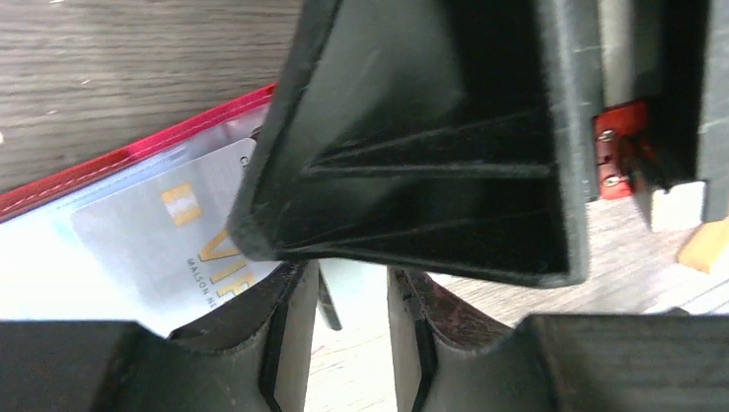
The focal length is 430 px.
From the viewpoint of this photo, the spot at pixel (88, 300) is 117 millimeters away.
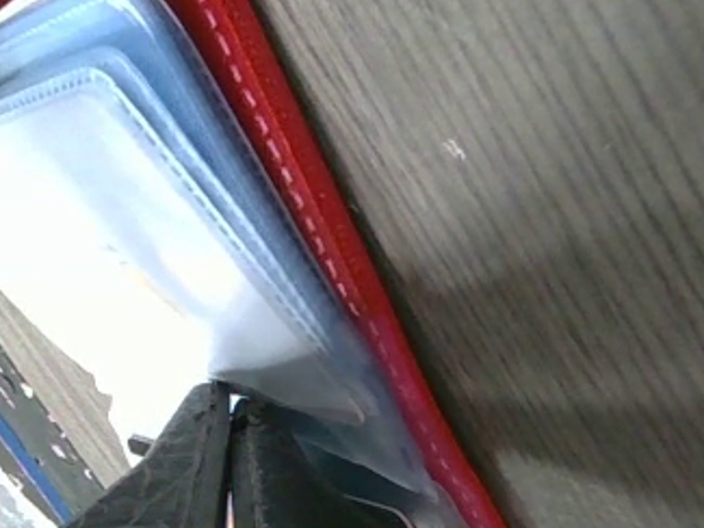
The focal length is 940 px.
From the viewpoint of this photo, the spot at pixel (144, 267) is 129 millimeters away.
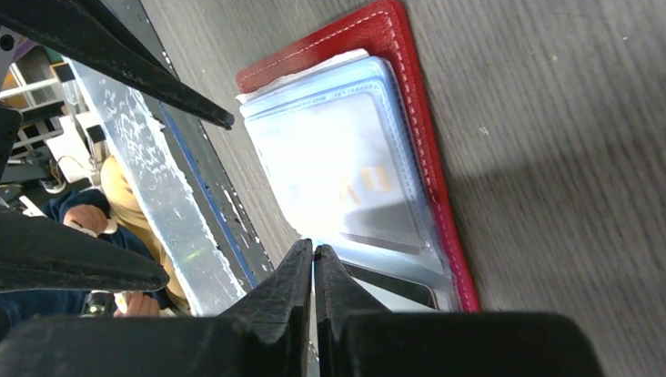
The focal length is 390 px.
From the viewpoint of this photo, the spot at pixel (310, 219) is 177 millimeters away.
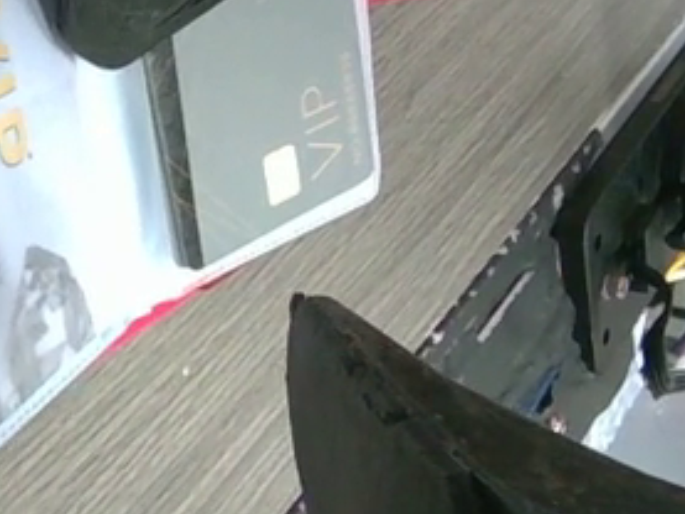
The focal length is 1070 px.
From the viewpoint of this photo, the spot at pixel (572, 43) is 369 millimeters away.
